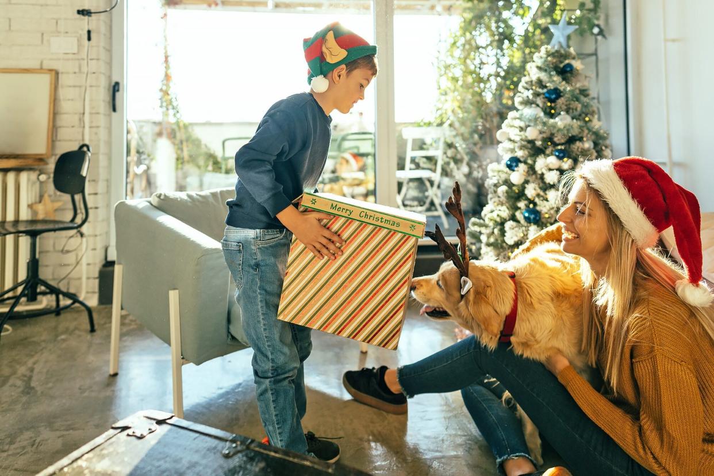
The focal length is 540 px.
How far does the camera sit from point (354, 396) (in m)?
2.05

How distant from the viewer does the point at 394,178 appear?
3.88m

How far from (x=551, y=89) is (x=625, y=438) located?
224 centimetres

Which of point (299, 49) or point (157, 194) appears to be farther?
point (299, 49)

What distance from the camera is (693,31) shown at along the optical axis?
319 centimetres

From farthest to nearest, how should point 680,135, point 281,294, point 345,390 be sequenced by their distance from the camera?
point 680,135 > point 345,390 > point 281,294

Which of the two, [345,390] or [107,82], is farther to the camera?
[107,82]

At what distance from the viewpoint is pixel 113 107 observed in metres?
3.57

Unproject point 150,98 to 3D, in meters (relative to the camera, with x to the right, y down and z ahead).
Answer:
(-1.41, -0.96, 3.72)

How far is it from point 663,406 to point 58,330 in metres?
2.95

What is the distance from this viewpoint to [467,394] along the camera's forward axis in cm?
179

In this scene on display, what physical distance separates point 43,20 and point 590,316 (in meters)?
3.54

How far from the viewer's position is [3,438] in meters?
1.81

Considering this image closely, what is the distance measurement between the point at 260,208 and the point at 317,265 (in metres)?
0.23

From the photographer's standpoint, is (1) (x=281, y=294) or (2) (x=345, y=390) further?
(2) (x=345, y=390)

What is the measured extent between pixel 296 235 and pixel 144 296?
102 cm

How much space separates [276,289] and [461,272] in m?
0.48

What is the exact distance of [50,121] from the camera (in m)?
3.32

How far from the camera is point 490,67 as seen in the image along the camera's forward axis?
3859 mm

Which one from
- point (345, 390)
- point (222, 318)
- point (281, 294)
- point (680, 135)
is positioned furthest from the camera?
point (680, 135)

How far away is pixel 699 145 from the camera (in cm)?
320

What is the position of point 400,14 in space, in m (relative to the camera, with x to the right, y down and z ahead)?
(0.31, -1.59, 3.85)

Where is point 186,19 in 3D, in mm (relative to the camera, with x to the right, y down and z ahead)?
(-1173, -1506, 3740)
